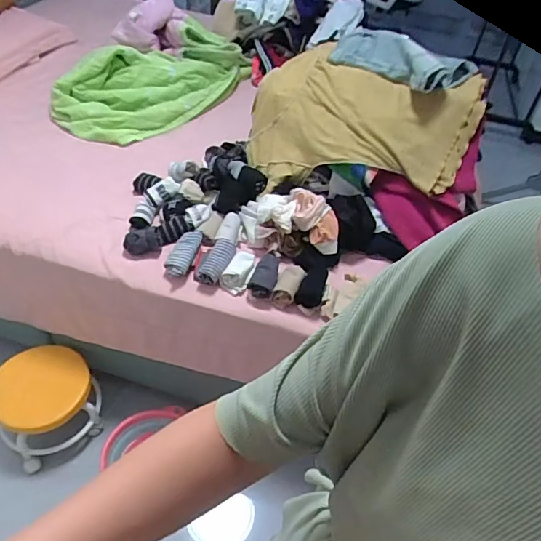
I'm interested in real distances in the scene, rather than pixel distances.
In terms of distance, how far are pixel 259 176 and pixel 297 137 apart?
14.1 cm

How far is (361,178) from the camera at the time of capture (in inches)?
47.45

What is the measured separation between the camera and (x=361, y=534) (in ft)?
1.046

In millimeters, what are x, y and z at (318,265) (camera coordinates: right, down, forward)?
(118, -12, 1189)

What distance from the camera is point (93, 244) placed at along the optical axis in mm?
1221

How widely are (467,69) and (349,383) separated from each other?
117.2 centimetres

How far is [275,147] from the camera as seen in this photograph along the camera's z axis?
128.0 cm

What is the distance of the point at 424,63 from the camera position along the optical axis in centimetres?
114.0

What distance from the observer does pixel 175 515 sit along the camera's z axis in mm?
350

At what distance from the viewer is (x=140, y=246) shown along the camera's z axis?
117.5 cm

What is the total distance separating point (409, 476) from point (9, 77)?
6.330 ft

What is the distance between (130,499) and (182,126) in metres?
1.469

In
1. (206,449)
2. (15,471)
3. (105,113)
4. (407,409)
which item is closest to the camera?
(407,409)

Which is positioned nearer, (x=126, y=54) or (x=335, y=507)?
(x=335, y=507)

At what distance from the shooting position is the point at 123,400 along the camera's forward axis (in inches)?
59.48

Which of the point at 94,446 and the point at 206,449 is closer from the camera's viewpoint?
the point at 206,449

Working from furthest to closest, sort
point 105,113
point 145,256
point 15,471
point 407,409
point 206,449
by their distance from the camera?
1. point 105,113
2. point 15,471
3. point 145,256
4. point 206,449
5. point 407,409

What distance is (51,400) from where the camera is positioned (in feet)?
4.350

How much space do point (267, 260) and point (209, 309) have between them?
0.184m

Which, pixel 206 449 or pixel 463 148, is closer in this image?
pixel 206 449

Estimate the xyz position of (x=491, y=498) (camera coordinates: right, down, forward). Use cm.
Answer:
(10.9, 11.2, 23.6)

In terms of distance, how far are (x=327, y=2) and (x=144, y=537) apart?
217.9cm

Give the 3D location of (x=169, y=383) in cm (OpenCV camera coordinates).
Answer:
(-29.2, 32.7, 139.3)
